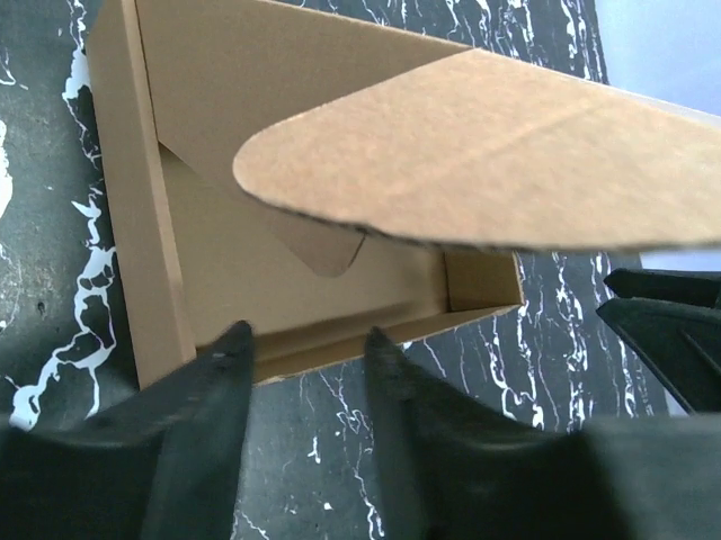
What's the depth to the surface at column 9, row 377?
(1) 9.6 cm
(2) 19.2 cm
2
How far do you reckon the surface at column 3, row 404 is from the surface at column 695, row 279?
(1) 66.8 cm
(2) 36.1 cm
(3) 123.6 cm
2
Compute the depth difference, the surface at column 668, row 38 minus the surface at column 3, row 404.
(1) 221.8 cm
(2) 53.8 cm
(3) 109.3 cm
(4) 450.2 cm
2
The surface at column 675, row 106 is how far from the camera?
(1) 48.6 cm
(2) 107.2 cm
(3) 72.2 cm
3
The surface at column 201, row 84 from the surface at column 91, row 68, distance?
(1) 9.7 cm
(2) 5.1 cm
1
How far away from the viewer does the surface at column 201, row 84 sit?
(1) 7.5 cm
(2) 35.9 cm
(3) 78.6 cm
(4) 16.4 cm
4
